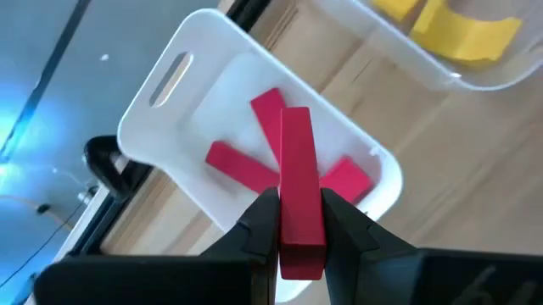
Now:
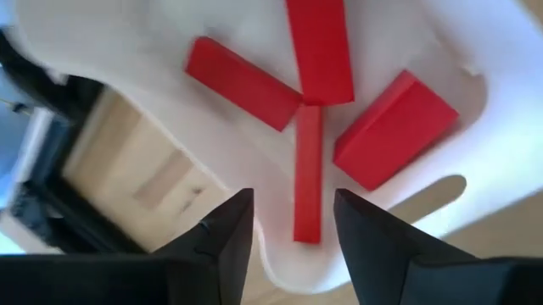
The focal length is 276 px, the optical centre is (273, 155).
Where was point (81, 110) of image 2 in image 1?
[130, 190]
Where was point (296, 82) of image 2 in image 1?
[277, 166]
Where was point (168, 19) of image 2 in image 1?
[197, 131]
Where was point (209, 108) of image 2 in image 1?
[219, 185]
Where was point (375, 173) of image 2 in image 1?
hidden
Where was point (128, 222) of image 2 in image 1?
hidden
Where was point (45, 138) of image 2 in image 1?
[98, 213]
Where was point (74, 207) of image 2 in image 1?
hidden
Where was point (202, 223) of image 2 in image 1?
on the gripper
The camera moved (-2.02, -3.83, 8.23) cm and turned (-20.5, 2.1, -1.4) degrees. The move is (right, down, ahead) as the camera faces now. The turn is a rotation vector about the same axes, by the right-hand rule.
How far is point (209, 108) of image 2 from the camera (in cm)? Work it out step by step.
Same point in image 1: (219, 185)
Lens distortion: small
Without the rotation = (219, 185) rotated by (20.5, -2.1, 1.4) degrees = (207, 83)
Disparity in y = 83 − 108 = -25 px
Pixels from centre = 83 − 155 = -72 px
Depth = (focal length × move down − pixels from centre × move ahead) ÷ disparity = (276 × (-3.83) − (-72) × 8.23) ÷ (-25) = (-1057.08 − (-592.56)) ÷ (-25) = -464.52 ÷ (-25) = 18.6 cm
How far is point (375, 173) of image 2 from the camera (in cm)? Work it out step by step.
Same point in image 1: hidden, so can't triangulate
Depth ≈ 15.4 cm
